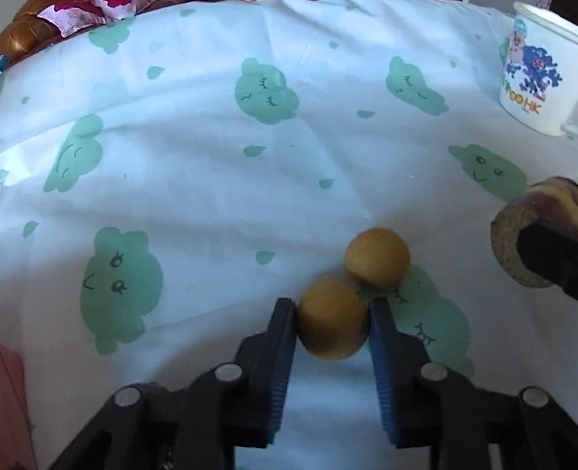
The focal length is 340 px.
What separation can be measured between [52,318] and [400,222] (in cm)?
17.8

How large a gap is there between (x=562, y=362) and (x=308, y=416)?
0.375 ft

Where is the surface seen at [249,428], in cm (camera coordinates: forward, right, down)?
(6.8, -1.0, 4.4)

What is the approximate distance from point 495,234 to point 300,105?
0.545ft

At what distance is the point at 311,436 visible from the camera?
10.3 centimetres

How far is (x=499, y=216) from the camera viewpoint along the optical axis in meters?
0.106

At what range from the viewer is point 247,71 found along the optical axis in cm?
23.6

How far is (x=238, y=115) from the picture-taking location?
221 millimetres

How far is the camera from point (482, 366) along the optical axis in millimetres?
112

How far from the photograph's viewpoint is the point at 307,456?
0.098 meters

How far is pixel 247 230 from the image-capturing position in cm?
15.9

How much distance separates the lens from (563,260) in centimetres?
7.8

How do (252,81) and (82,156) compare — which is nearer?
(82,156)

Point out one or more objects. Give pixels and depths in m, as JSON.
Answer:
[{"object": "worktop", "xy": [231, 188], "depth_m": 0.177}, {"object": "small tan round fruit", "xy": [333, 321], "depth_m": 0.107}]

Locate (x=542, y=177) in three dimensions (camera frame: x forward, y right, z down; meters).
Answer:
(0.180, 0.171, -0.038)

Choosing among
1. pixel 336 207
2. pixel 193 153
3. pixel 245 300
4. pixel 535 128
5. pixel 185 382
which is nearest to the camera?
pixel 185 382

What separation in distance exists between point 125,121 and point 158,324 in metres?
0.157
